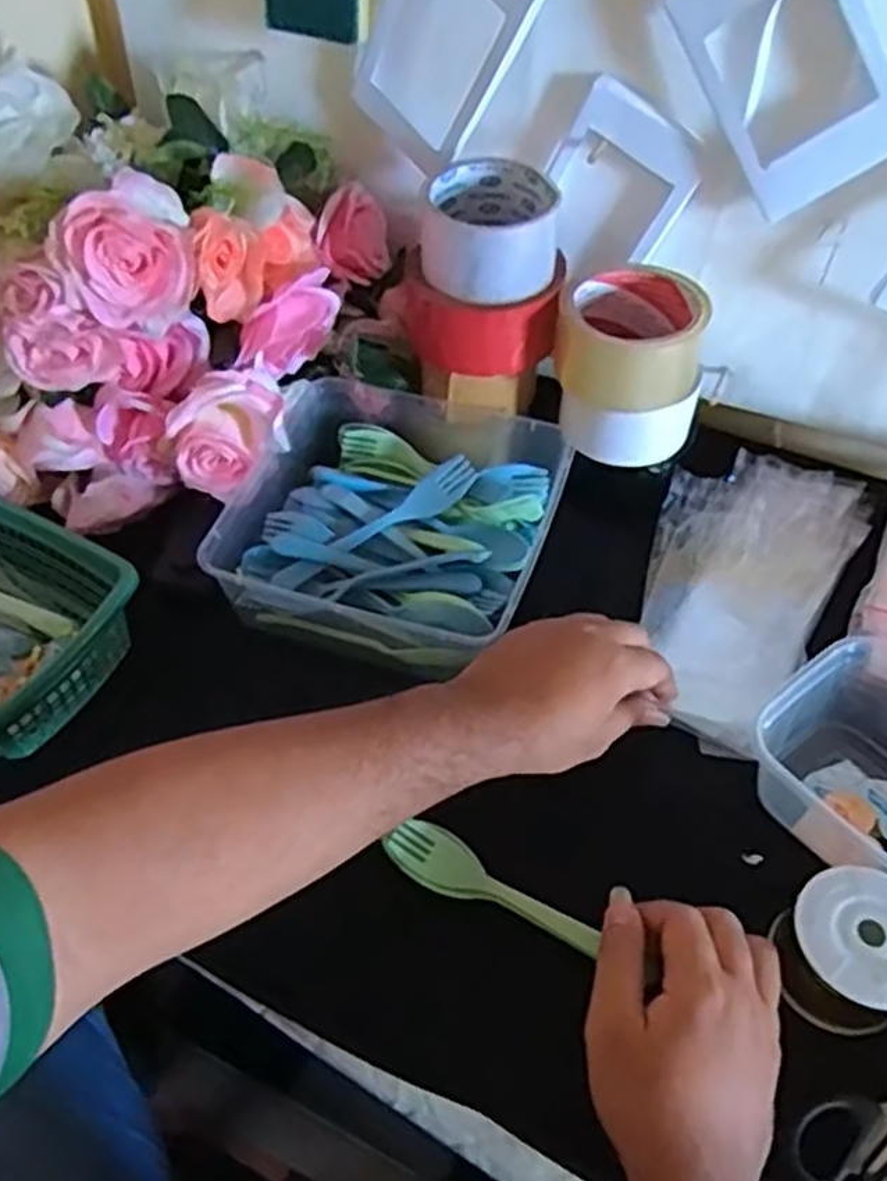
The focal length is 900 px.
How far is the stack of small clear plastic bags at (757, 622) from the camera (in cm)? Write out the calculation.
Edge pixels: (838, 478), (704, 748)
Physical size ≈ 20.0 cm
Apparent size = √((838 − 704)² + (748 − 478)²) = 301 px
Depth = focal length × physical size / apparent size = 900 × 20.0 / 301 = 59.8 cm
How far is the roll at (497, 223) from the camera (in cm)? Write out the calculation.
Edge pixels: (488, 157), (488, 307)
Physical size ≈ 9.6 cm
Apparent size = 307 − 157 = 150 px
Depth = focal length × physical size / apparent size = 900 × 9.6 / 150 = 57.6 cm
